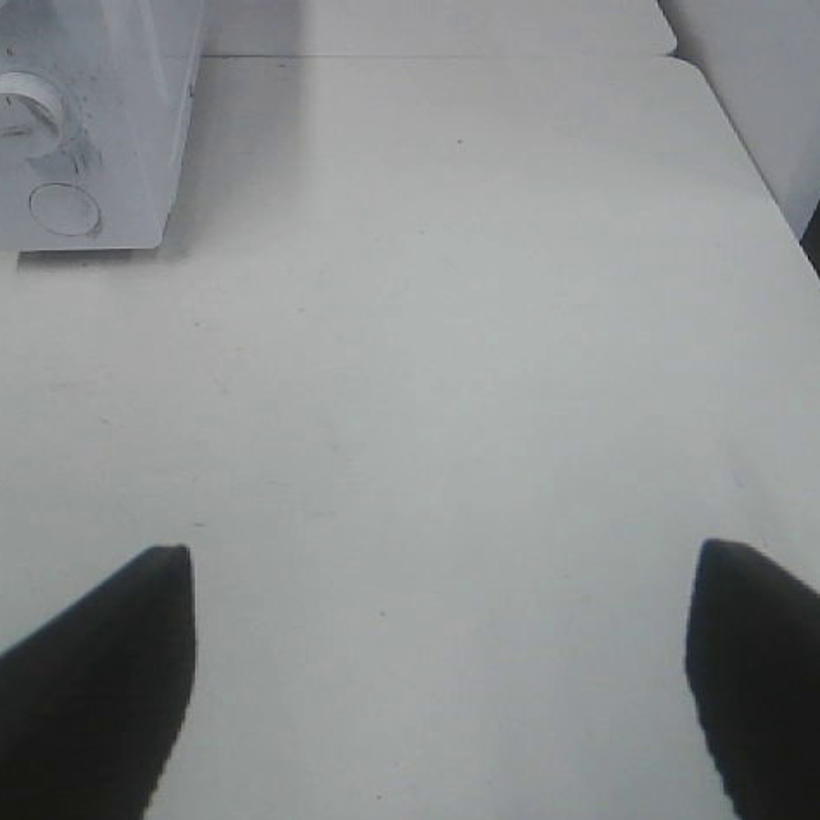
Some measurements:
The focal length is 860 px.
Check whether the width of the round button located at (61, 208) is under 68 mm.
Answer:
yes
